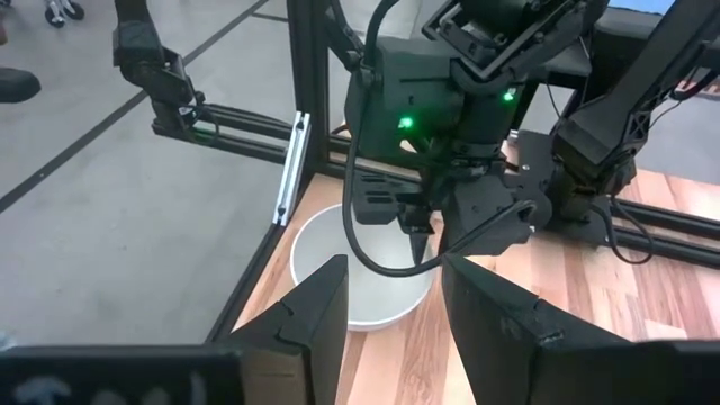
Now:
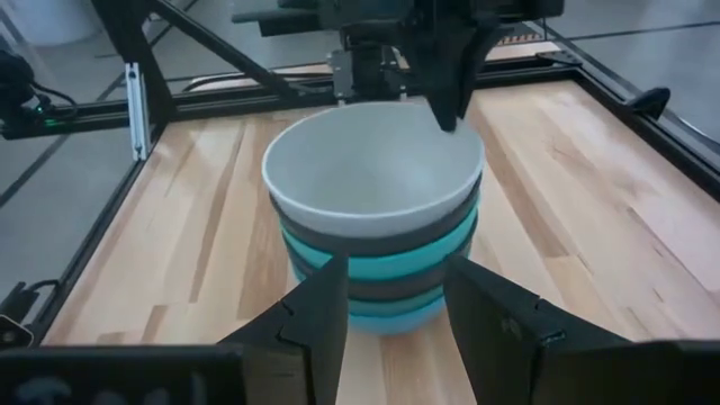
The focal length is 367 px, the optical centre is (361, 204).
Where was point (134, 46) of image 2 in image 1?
[313, 97]
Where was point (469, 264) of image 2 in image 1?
on the gripper
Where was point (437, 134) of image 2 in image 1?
out of view
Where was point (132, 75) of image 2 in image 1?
[300, 126]
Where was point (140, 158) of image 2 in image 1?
[279, 220]
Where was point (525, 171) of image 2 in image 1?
out of view
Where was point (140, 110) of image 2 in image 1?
[295, 168]
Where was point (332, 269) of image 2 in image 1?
on the gripper
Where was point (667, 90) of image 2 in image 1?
out of view
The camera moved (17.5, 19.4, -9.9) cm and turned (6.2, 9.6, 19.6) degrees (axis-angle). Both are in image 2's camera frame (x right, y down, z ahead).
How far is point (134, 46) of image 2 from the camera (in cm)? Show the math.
Same point in image 1: (313, 97)
Lens distortion: small
With the camera's turn undone = (313, 97) rotated by (-6.2, -9.6, -19.6) degrees = (224, 168)
Parallax in y = 168 − 46 = 122 px
Pixels from centre = 168 − 204 = -36 px
Depth = (focal length × move down − pixels from centre × move ahead) / parallax = (367 × 19.4 − (-36) × (-9.9)) / 122 = (7119.8 − 356.4) / 122 = 6763.4 / 122 = 55.4 cm
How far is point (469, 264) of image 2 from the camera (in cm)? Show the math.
Same point in image 1: it moves with the camera, so can't triangulate
Depth ≈ 9.5 cm
